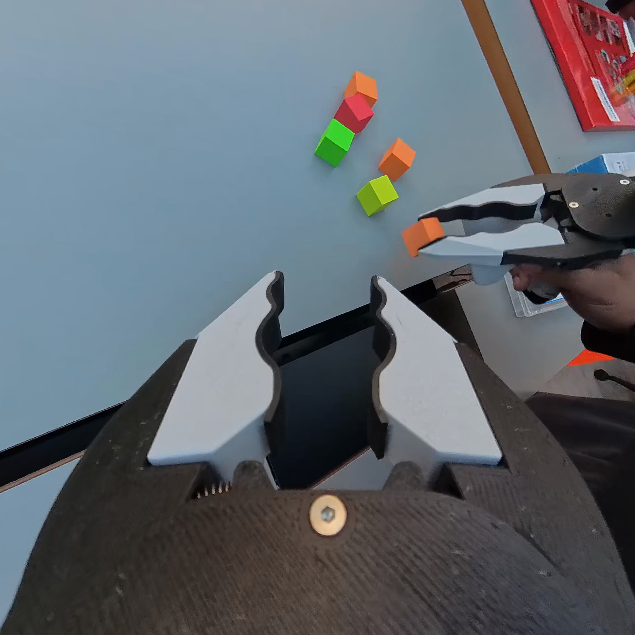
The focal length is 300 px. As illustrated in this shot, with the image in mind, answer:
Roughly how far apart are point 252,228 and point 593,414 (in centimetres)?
34.7

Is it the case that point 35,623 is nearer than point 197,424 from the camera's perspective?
Yes

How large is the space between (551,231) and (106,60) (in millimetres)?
359

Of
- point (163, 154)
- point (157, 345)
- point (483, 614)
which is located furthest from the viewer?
point (163, 154)

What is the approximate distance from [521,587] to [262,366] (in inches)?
2.61

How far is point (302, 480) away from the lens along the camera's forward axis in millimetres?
237

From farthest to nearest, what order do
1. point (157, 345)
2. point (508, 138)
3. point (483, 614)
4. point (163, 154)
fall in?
point (508, 138), point (163, 154), point (157, 345), point (483, 614)

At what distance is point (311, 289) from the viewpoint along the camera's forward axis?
0.269 metres

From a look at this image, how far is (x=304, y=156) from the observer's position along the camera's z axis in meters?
0.291

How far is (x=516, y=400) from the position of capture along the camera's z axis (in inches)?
2.87

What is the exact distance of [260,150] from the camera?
27.3 centimetres

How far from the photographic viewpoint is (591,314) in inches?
10.14

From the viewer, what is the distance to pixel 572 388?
5.653 feet

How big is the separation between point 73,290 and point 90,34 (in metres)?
0.199

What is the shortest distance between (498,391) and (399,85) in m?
0.428

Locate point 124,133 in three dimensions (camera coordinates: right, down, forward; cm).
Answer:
(-14.2, -13.7, 23.0)

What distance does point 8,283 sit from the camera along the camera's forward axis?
0.625 feet

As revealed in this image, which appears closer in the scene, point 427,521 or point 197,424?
point 427,521

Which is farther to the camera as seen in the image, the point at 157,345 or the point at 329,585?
the point at 157,345

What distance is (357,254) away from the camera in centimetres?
29.5

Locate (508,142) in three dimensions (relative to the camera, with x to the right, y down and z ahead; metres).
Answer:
(0.295, -0.271, 0.443)

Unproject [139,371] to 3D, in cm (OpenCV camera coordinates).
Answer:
(-11.7, 3.5, 20.8)

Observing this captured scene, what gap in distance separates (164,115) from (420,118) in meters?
0.297
